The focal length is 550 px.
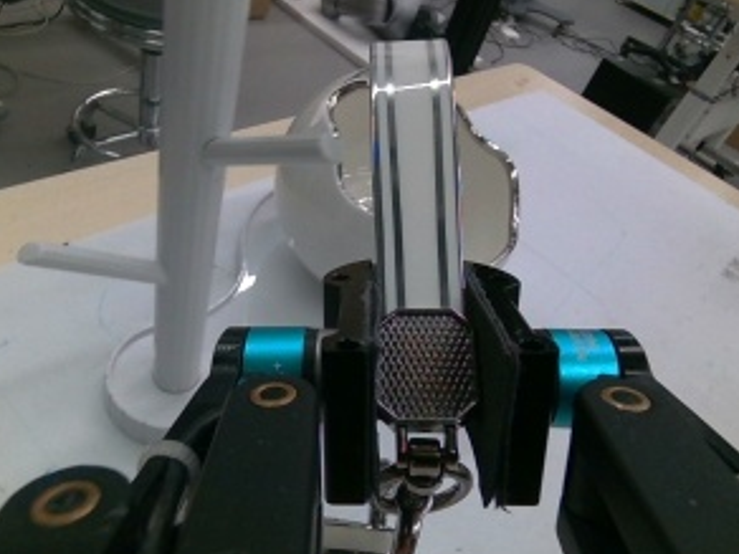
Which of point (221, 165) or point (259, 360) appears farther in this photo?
point (221, 165)

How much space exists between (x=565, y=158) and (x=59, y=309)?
483 millimetres

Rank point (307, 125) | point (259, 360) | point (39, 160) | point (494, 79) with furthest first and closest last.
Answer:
point (39, 160) → point (494, 79) → point (307, 125) → point (259, 360)

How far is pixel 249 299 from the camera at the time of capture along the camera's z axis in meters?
0.283

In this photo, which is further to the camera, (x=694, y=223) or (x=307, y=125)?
(x=694, y=223)

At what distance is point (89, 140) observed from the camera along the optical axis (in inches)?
49.04

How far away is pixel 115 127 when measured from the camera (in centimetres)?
135.0

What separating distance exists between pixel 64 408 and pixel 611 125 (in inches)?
27.67

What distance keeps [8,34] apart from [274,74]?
0.797 metres

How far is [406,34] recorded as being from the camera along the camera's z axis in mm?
2340

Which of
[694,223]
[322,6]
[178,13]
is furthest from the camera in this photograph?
[322,6]

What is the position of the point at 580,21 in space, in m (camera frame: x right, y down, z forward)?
(1.394, -1.690, 3.650)

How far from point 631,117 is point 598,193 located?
5.894 feet

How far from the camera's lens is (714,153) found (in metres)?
2.437

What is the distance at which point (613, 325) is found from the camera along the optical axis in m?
0.387

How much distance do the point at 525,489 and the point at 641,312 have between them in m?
0.371

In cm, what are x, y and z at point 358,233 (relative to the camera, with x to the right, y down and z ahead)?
(-0.5, -1.9, 24.4)

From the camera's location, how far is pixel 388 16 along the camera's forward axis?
227.9 cm

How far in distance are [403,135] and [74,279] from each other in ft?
0.797

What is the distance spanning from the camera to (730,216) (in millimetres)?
588

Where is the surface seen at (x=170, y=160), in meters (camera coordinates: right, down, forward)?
(-0.058, -0.034, 0.159)

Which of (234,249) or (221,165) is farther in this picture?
(234,249)

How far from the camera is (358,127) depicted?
27.1 centimetres
